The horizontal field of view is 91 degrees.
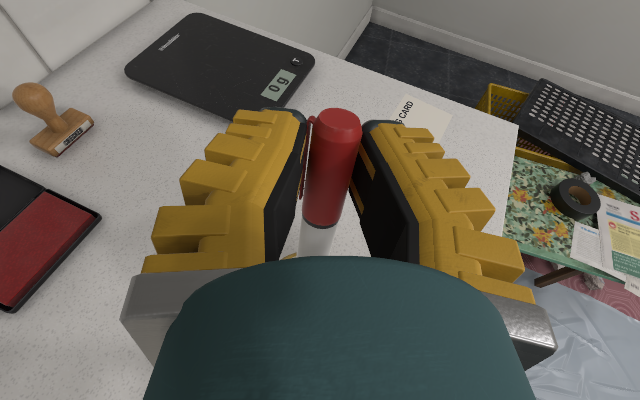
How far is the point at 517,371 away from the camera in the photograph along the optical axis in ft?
0.150

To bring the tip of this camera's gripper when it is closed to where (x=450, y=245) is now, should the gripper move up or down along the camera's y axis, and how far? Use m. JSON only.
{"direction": "down", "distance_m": 0.023}

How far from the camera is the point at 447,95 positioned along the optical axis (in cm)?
185.1

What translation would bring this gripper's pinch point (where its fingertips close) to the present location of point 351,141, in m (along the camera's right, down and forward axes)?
(0.007, -0.008, -0.010)

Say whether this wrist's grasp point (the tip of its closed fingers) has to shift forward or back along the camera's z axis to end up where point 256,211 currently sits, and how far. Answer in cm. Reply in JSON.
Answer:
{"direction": "back", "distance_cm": 4.1}

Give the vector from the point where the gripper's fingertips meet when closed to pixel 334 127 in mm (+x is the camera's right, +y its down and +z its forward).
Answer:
(1, -12, -12)

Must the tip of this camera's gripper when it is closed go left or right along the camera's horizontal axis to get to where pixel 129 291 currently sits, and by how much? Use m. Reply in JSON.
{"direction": "left", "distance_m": 0.037}

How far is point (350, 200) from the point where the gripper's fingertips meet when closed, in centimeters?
26.2

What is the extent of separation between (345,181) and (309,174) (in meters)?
0.014

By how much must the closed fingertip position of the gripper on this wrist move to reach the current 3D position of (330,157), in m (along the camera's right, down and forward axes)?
(0.000, -0.003, -0.007)

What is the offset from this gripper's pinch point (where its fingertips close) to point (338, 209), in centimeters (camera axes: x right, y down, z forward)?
(0.4, 1.6, 1.5)

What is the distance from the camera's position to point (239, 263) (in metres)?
0.064

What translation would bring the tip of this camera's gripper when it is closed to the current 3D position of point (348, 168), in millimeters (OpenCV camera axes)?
(7, 1, -1)

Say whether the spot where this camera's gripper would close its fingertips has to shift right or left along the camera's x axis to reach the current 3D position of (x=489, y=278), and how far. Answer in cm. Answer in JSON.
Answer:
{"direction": "right", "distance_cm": 3.3}

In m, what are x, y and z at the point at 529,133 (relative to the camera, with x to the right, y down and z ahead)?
(0.821, -0.261, 1.245)

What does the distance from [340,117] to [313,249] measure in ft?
0.215

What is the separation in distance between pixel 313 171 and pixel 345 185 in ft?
0.046

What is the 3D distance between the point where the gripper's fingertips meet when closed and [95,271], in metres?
0.306

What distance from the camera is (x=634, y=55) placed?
1.713 m

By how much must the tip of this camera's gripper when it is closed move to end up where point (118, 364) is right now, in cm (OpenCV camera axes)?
(-17.8, 15.4, 15.7)
